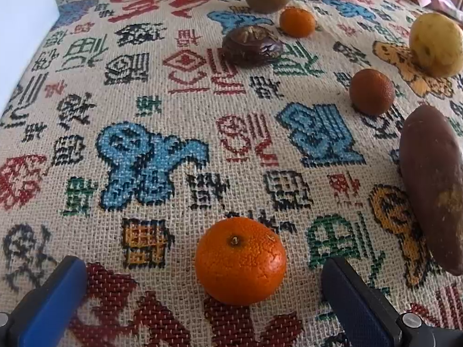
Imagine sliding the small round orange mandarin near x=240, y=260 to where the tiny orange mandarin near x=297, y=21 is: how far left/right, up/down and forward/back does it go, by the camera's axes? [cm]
right by 7.0; up by 16.0; forward by 11.8
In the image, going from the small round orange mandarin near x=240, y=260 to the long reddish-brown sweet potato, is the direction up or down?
up
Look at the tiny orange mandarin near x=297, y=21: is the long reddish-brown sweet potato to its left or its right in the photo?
right
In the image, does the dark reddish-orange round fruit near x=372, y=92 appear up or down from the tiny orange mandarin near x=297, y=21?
down
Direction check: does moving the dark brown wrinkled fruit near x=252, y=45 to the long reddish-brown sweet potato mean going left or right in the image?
right
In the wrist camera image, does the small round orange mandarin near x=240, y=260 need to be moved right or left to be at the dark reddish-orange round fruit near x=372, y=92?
right
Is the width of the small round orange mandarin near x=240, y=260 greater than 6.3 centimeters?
No.
